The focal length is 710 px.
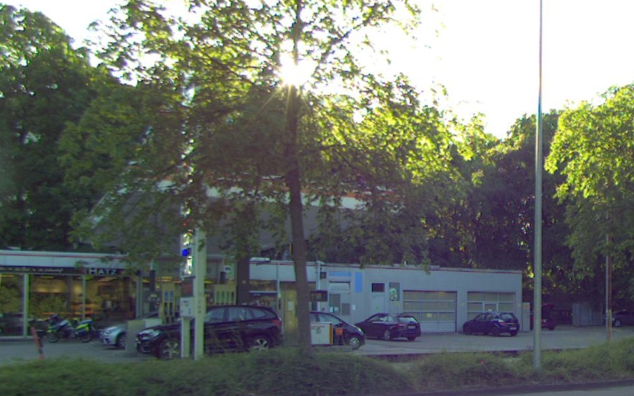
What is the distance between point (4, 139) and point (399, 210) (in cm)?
4360

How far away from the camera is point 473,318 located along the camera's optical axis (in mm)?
43061

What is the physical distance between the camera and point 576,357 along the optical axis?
15.0 meters

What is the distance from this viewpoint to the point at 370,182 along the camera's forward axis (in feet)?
50.5

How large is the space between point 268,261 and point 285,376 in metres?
29.5

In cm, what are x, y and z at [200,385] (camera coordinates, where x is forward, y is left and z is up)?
(1147, 182, -288)

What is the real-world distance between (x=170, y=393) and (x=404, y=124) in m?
5.83

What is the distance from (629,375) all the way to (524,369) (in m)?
2.55

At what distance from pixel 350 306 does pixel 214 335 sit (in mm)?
30833

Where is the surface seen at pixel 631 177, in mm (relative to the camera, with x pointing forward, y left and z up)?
(15636, -7254, 529)

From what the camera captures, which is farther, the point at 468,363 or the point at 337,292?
the point at 337,292

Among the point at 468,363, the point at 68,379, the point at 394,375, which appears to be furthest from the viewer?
the point at 468,363

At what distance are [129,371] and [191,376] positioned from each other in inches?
37.6

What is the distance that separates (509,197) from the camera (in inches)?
2419

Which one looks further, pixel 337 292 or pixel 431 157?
pixel 337 292

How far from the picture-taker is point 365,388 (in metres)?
12.4

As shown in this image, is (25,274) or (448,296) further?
(448,296)

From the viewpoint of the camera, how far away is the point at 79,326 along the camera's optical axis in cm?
3496

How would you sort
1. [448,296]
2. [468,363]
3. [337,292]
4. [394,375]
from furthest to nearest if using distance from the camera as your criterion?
[448,296]
[337,292]
[468,363]
[394,375]

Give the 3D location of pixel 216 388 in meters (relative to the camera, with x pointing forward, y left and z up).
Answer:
(11.70, 1.61, -2.98)

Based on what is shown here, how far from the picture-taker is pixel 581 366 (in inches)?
581

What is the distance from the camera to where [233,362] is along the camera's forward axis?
40.9 feet

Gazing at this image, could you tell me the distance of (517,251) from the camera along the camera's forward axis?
62.3 metres
